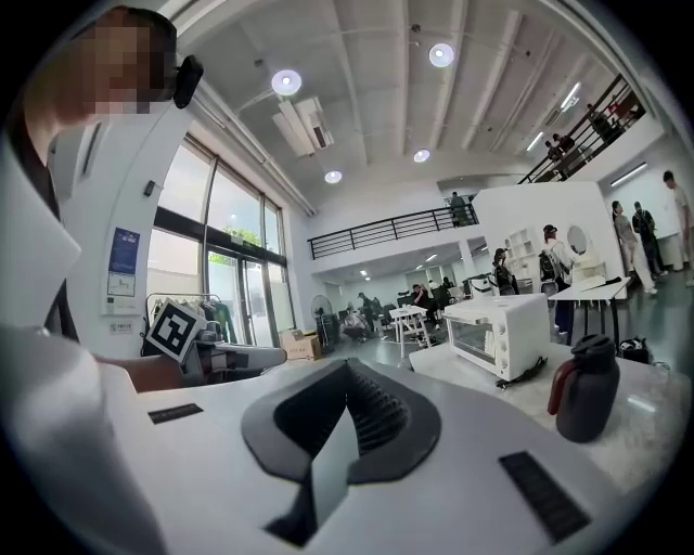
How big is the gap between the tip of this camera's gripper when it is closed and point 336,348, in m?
4.282

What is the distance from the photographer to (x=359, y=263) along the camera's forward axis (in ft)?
17.415

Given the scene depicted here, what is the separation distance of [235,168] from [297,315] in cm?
392.3

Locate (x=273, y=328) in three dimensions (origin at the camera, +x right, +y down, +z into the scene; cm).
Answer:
(-166.3, 111.5, 336.3)

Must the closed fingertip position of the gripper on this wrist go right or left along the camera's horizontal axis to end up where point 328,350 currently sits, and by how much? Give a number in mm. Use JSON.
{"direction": "left", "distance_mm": 518}

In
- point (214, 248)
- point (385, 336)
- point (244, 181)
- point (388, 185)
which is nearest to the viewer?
point (214, 248)

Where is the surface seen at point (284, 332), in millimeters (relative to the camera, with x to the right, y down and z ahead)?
(-1469, 1226, 3512)

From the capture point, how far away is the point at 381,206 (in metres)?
5.238

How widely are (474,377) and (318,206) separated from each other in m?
6.141

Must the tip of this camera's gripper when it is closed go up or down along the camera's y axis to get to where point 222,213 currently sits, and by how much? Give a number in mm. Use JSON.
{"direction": "up", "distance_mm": 1314}

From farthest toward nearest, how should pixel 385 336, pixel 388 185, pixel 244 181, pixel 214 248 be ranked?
pixel 388 185 → pixel 385 336 → pixel 244 181 → pixel 214 248

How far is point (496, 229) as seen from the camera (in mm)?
3570

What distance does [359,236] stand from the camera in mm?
5291

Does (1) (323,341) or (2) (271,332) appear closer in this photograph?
(2) (271,332)

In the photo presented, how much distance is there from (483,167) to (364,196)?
479.9 cm

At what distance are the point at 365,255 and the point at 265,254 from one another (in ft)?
9.865

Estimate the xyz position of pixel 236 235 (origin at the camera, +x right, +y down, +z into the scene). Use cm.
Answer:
(-225.5, -86.8, 287.4)

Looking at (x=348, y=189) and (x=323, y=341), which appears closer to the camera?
(x=323, y=341)

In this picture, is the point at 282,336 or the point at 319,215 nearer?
the point at 282,336

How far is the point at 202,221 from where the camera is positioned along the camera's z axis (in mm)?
2050

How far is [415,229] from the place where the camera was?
196.36 inches

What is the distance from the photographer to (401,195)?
5.147 m

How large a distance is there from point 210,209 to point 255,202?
61.09 inches

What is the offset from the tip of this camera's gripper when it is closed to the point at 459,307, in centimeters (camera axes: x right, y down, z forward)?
(52.2, 8.0, 57.0)

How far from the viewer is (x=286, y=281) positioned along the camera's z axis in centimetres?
436.1

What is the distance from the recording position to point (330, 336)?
14.001ft

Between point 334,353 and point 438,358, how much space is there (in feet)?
10.493
